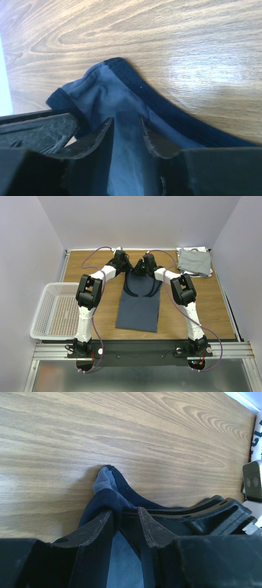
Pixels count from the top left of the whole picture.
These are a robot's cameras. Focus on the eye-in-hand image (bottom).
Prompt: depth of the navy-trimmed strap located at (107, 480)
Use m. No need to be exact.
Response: 0.17 m

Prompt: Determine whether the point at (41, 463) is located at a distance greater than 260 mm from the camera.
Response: No

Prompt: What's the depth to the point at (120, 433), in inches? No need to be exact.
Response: 8 in

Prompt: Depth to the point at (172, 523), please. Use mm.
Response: 147 mm

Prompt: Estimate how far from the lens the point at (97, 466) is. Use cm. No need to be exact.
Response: 18 cm

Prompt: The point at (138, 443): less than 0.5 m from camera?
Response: Yes

